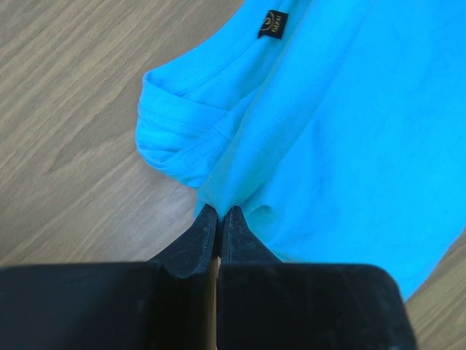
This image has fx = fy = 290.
Input: Is moving the gripper left a move toward the t-shirt seen at x=325, y=129? Reply YES or NO.
Output: NO.
Input: What camera-frame translation would place the t-shirt seen at x=325, y=129 exactly where the small dark neck label seen at x=274, y=23 is (left/right, up/down, forward/back)? (Unit: inches)
Output: 1.3 inches left, 2.8 inches up, 0.2 inches forward.
